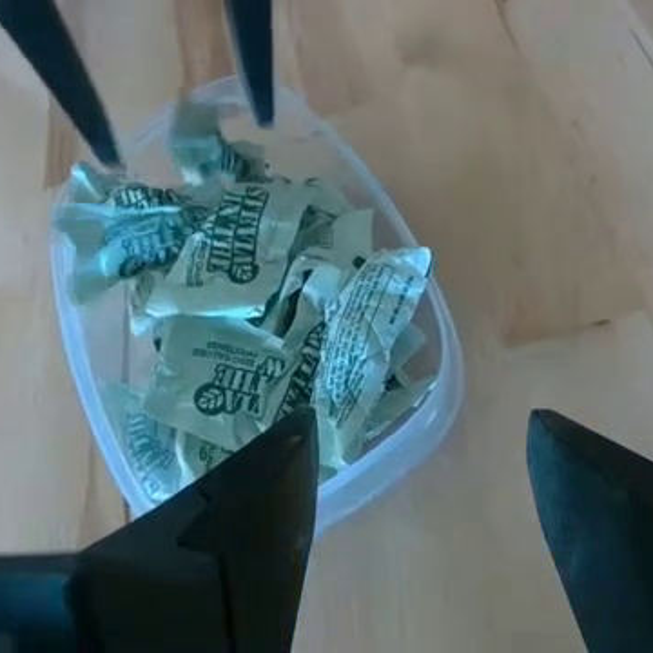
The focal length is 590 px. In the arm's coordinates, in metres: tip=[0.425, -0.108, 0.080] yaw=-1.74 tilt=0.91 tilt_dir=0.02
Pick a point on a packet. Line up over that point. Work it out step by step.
Packet: pixel (224, 361)
Spot straight below the gripper: (462, 517)
Gap right in the picture ≈ -0.054 m
Gap up in the picture ≈ 0.031 m
Picture right, in the arm's axes = (cos(yaw), sin(yaw)) = (cos(-1.74), sin(-1.74)) = (-0.168, -0.986)
Picture up, in the arm's axes = (-sin(yaw), cos(yaw)) = (0.986, -0.168)
Move = gap right × picture right + gap up × picture up = -0.054 × (-0.168, -0.986) + 0.031 × (0.986, -0.168) = (0.040, 0.048) m
New position = tip + move = (0.425, -0.108) + (0.040, 0.048) = (0.465, -0.060) m
Length of the move = √(0.040² + 0.048²) = 0.062 m
Lined up already (within 0.02 m)? 0.062 ≥ 0.02, so no
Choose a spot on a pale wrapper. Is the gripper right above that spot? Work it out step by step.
Pale wrapper: pixel (372, 309)
Spot straight below the gripper: (462, 517)
Gap right in the picture ≈ -0.013 m
Gap up in the picture ≈ 0.037 m
Picture right, in the arm's axes = (cos(yaw), sin(yaw)) = (cos(-1.74), sin(-1.74)) = (-0.168, -0.986)
Picture up, in the arm's axes = (-sin(yaw), cos(yaw)) = (0.986, -0.168)
Move = gap right × picture right + gap up × picture up = -0.013 × (-0.168, -0.986) + 0.037 × (0.986, -0.168) = (0.039, 0.007) m
New position = tip + move = (0.425, -0.108) + (0.039, 0.007) = (0.464, -0.101) m
Length of the move = √(0.039² + 0.007²) = 0.040 m
Lined up (within 0.02 m)? 0.040 ≥ 0.02, so no
